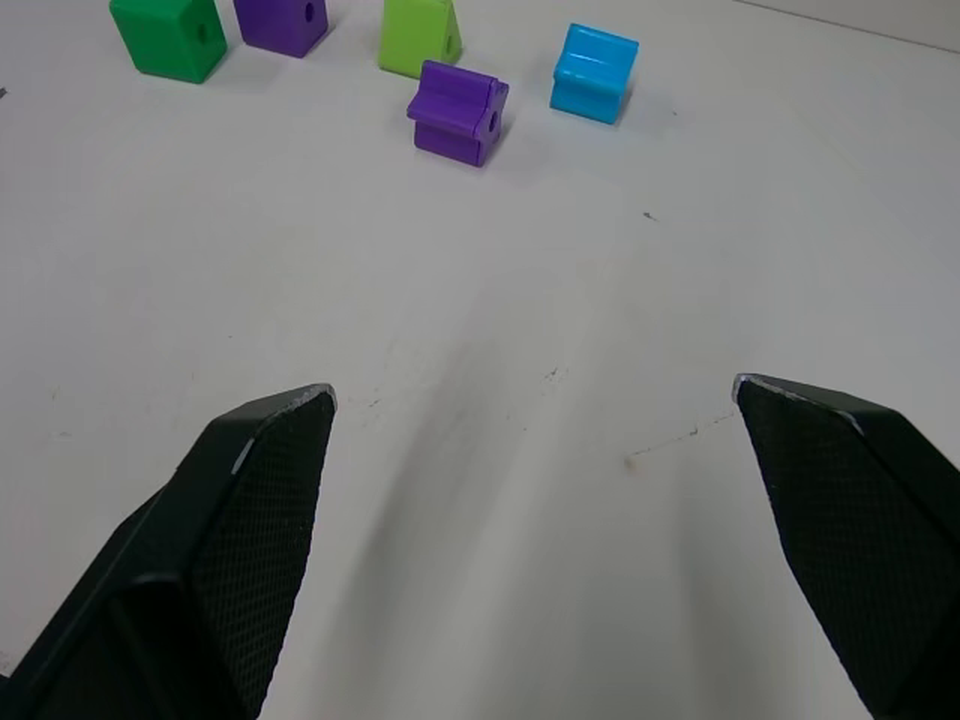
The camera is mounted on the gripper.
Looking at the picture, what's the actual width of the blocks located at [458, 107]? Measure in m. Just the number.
0.038
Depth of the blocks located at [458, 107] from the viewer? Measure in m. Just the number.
0.222
